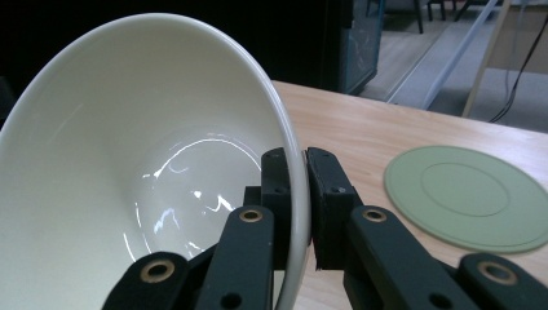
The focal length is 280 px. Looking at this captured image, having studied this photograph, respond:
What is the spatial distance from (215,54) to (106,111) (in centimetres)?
8.8

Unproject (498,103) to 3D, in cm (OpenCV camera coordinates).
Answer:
(127.0, -29.2, 156.6)

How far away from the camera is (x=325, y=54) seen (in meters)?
1.338

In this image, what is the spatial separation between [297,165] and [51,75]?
13.7cm

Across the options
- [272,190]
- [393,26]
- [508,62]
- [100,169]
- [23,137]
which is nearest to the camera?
[272,190]

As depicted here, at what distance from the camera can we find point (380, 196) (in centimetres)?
31.3

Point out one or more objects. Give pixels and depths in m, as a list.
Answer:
- bowl [141, 175]: 0.172 m

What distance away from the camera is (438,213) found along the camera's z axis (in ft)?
0.922

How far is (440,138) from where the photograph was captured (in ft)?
1.261

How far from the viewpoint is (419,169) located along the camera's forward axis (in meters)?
0.334

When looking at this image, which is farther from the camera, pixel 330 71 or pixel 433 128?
pixel 330 71

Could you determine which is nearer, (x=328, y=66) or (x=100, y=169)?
(x=100, y=169)

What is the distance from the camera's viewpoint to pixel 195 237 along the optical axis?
0.508ft

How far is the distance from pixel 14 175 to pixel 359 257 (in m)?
0.163

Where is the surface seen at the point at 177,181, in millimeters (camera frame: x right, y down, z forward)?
(-56, 15, 167)

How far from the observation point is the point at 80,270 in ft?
0.488

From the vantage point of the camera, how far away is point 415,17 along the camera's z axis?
3.238 meters

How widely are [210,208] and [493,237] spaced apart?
260 millimetres
